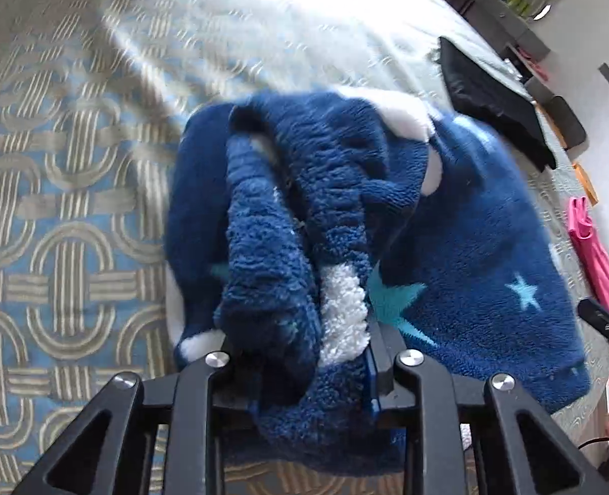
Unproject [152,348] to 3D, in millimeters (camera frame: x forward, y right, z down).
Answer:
(161, -88, 60)

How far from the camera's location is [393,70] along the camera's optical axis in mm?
365

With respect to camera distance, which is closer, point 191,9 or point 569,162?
point 191,9

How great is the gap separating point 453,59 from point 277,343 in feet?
1.894

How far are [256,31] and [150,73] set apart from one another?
14.5 cm

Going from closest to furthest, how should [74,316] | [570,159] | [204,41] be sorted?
[74,316]
[204,41]
[570,159]

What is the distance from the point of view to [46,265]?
0.489 feet

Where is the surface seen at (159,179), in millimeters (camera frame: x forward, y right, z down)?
(200, -102, -47)

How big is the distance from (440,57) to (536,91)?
1.541 m

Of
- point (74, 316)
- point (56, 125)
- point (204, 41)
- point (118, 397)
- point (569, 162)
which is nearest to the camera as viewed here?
point (118, 397)

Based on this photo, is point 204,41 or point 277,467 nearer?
point 277,467

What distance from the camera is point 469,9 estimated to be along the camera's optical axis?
5.265 feet

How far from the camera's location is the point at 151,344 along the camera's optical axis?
161 mm

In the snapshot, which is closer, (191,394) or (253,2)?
(191,394)

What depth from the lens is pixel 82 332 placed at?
0.479ft

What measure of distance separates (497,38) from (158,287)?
2286 mm

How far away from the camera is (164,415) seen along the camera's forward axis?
0.224 feet

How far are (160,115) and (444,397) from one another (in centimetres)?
25.3

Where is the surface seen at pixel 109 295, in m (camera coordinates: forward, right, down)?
(0.161, -0.118, 0.031)

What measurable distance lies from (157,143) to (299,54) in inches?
7.74

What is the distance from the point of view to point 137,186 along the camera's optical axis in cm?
19.2

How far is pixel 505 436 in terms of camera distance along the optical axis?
1.91 inches

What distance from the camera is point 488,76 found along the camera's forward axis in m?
0.470
